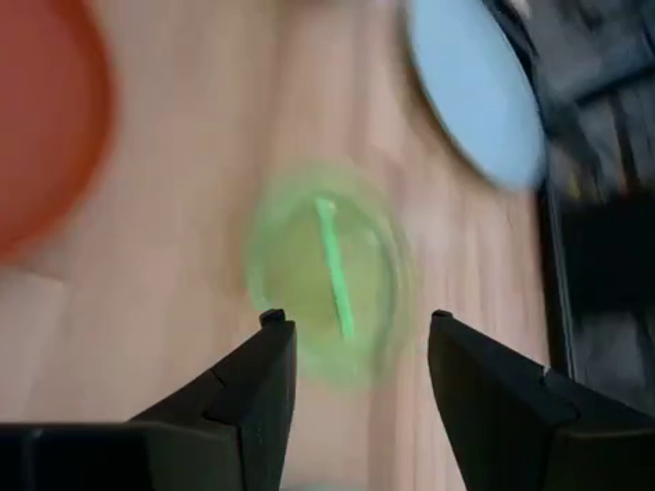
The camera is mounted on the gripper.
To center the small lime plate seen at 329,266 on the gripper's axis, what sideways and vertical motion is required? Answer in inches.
left by 0.3, down by 2.6
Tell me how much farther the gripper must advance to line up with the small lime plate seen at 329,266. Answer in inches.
7.9
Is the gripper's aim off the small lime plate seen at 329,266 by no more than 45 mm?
no
